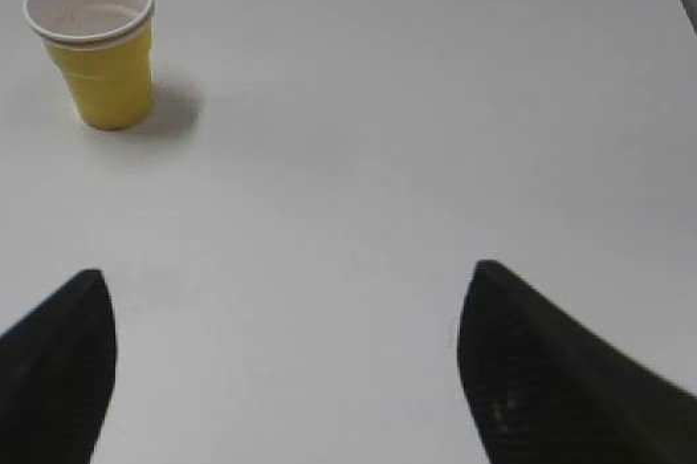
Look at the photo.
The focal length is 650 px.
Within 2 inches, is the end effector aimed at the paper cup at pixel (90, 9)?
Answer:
nope
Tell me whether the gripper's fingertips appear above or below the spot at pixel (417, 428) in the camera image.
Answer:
above
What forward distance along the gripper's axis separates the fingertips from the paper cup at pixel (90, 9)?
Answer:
12.5 inches
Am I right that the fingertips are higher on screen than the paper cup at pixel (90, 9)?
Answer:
nope
